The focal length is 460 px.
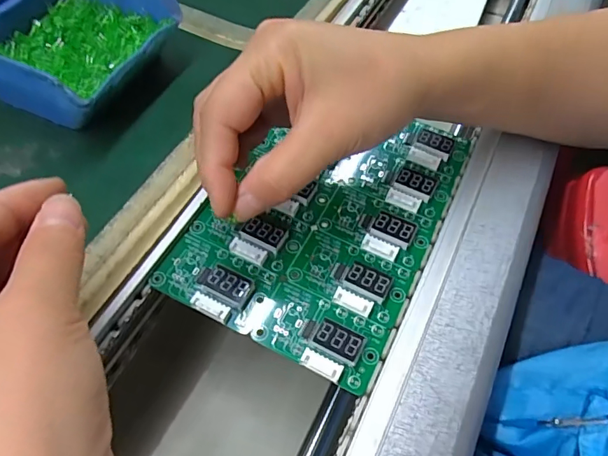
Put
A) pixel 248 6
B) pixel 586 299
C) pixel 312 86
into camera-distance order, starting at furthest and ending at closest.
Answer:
pixel 586 299, pixel 248 6, pixel 312 86

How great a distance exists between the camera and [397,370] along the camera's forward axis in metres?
0.221

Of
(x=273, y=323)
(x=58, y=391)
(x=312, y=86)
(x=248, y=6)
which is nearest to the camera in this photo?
(x=58, y=391)

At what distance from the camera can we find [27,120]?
28.7 centimetres

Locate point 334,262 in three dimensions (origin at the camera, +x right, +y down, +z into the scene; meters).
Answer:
(0.017, 0.019, 0.255)

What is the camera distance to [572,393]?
0.368 meters

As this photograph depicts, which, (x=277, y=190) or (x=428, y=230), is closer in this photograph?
(x=277, y=190)

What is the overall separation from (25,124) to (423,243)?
251 mm

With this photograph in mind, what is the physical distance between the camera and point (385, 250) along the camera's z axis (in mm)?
254

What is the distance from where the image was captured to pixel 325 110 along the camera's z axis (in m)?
0.194

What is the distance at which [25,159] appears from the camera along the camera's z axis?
10.67 inches

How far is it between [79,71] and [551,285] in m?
0.434

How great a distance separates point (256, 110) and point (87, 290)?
121 mm

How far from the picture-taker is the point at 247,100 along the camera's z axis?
194 mm

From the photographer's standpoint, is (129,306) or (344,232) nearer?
(129,306)

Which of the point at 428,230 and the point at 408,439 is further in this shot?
the point at 428,230

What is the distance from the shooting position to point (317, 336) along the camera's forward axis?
0.737ft

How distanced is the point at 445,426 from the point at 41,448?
156 mm

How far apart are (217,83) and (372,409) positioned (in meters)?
0.160

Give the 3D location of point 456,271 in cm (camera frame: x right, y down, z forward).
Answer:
(8.0, 2.3, 24.1)

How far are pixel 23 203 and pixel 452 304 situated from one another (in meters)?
0.194

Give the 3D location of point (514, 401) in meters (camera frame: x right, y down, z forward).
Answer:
(0.180, 0.148, 0.392)

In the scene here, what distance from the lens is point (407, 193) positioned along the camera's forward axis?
27.6 centimetres
